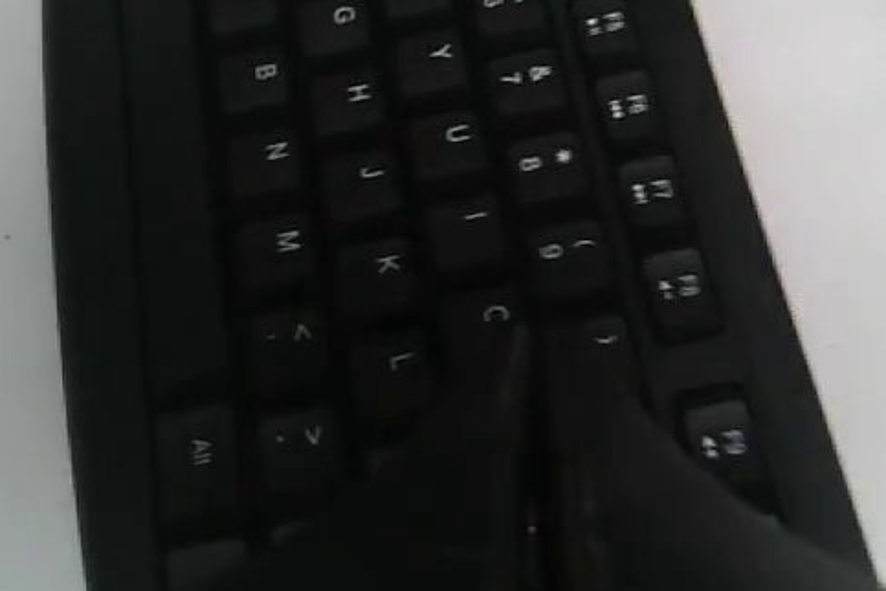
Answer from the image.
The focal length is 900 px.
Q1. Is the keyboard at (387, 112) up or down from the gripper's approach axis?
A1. Up.

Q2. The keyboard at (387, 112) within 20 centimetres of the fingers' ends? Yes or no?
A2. Yes.

